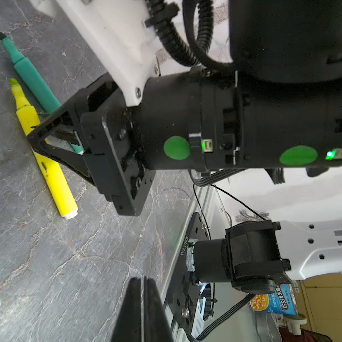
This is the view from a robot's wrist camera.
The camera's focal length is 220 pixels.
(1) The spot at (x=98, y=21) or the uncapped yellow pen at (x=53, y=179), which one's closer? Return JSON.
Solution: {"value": "spot at (x=98, y=21)"}
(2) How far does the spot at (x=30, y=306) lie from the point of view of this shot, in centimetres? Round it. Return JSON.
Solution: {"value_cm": 15}
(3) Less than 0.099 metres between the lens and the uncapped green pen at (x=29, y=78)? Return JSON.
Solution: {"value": false}
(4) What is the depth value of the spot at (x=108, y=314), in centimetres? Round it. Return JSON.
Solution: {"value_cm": 22}
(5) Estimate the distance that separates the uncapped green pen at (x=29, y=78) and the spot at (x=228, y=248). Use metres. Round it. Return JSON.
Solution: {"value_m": 0.34}
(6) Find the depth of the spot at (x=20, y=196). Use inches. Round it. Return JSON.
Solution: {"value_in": 6}
